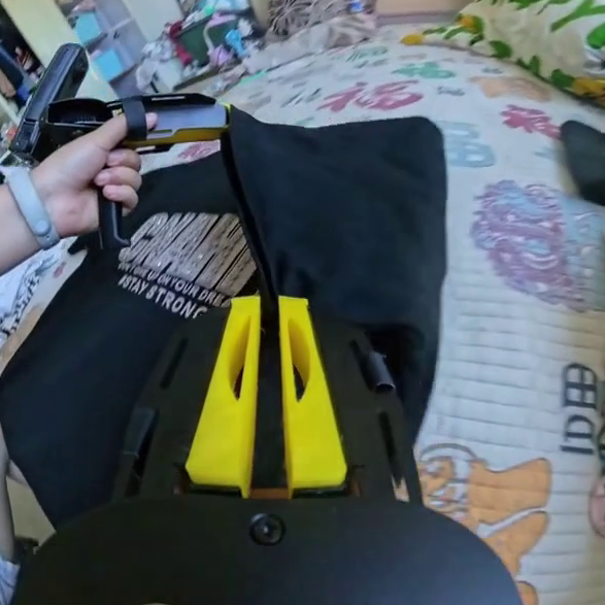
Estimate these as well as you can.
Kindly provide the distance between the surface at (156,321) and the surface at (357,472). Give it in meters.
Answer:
0.222 meters.
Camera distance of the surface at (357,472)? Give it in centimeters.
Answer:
5.9 centimeters.
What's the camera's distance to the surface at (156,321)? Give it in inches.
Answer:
9.0 inches.
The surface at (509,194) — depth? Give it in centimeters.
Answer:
20.6 centimeters.
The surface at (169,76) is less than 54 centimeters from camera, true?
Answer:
No.
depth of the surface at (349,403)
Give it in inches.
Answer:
3.0 inches.
